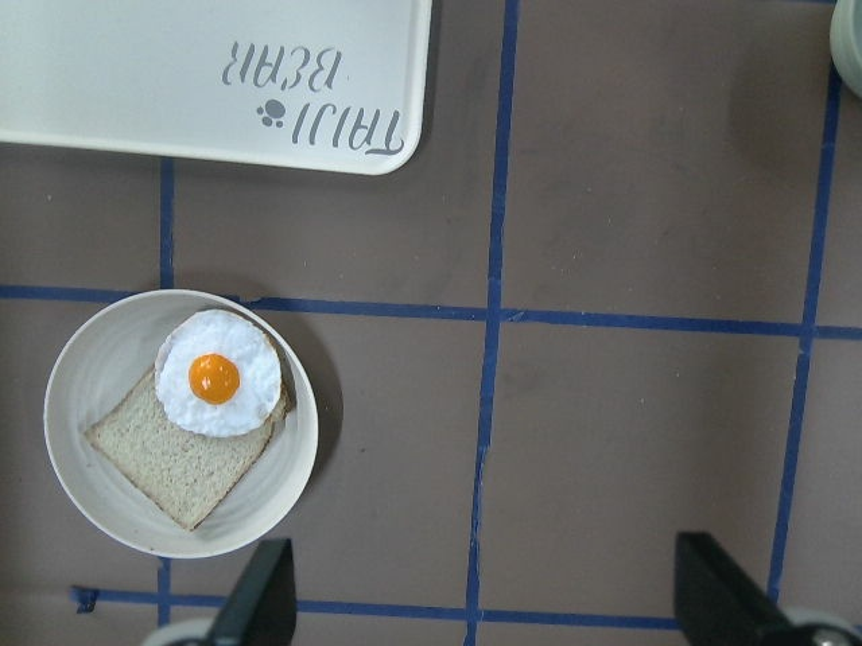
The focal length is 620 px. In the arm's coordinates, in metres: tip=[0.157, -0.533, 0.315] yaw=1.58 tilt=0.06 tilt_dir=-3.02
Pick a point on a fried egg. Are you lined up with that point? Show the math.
Fried egg: pixel (217, 362)
Spot straight below the gripper: (454, 384)
Error right in the image ≈ -0.167 m
Error up in the image ≈ 0.024 m
Image right, in the arm's axes = (cos(yaw), sin(yaw)) = (cos(1.58), sin(1.58)) = (-0.009, 1.000)
Image up, in the arm's axes = (-sin(yaw), cos(yaw)) = (-1.000, -0.009)
Move = error right × image right + error up × image up = -0.167 × (-0.009, 1.000) + 0.024 × (-1.000, -0.009) = (-0.022, -0.167) m
New position = tip + move = (0.157, -0.533) + (-0.022, -0.167) = (0.135, -0.700) m
Distance to move = √((-0.022)² + (-0.167)²) = 0.168 m
Lined up (within 0.02 m)? 0.168 ≥ 0.02, so no
